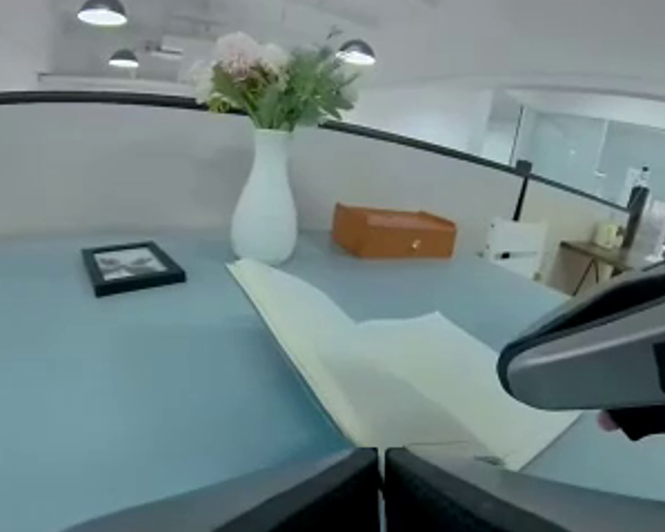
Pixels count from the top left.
Operator: How far back from the lens is the spot at pixel (494, 328)? Measure in m. Leave out the unit.
Robot: 0.41
Operator: the spot at pixel (552, 210) vs the spot at pixel (463, 25), which is further away
Robot: spot at pixel (463, 25)
Operator: Depth comparison between the spot at pixel (559, 212) and the spot at pixel (621, 141): which is farther?
Robot: spot at pixel (621, 141)
Operator: What's the z-distance of the spot at pixel (223, 263) from the camera? Measure in m. Leave out the unit.
Robot: 0.51
Operator: How much distance separates the camera from the spot at pixel (459, 297)? Measure in m. Leave out the unit.
Robot: 0.51
